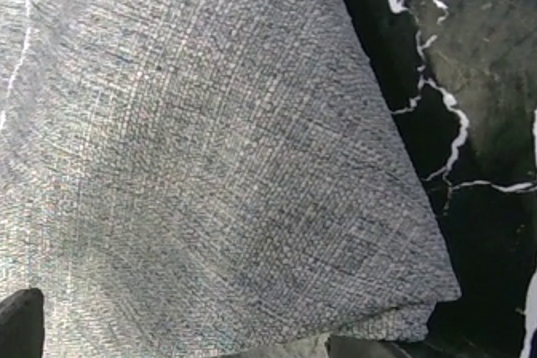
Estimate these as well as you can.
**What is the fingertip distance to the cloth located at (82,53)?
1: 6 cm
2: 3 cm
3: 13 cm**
1: 6 cm

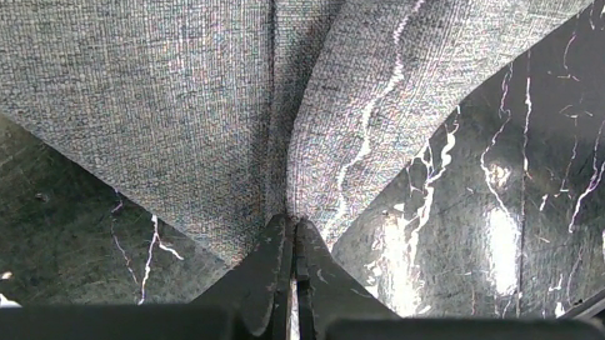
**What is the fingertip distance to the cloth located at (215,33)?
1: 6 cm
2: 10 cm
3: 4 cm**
1: 6 cm

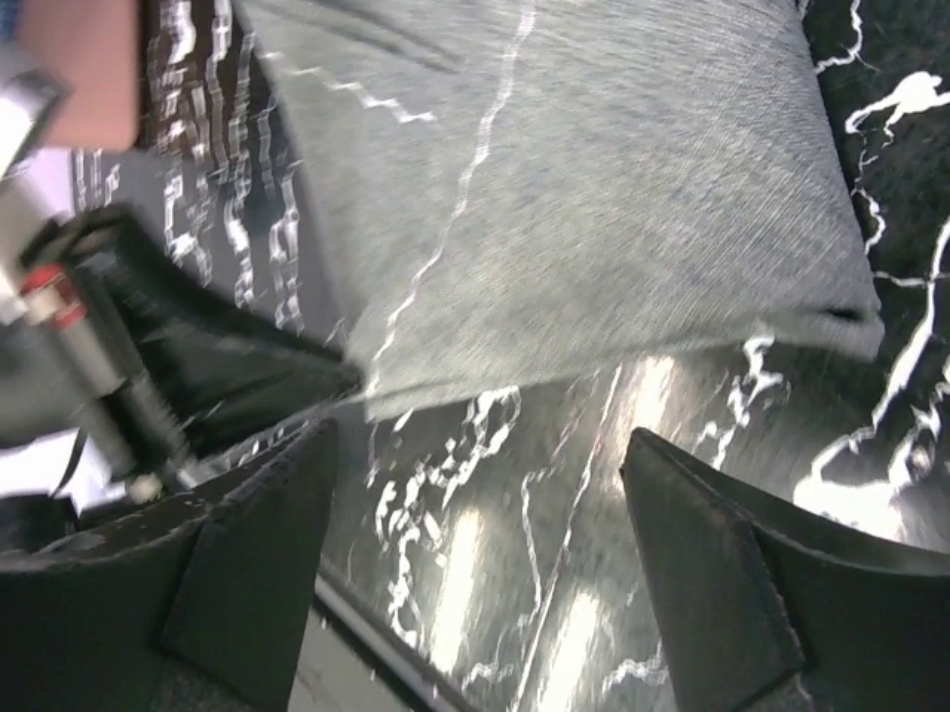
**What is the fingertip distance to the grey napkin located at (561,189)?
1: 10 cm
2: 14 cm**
1: 10 cm

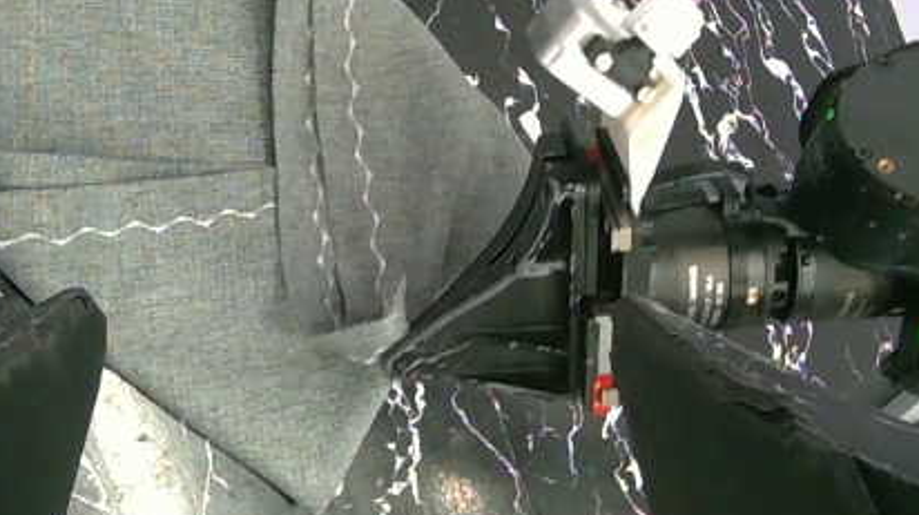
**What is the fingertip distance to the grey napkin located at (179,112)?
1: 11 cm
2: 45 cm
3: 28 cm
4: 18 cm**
3: 28 cm

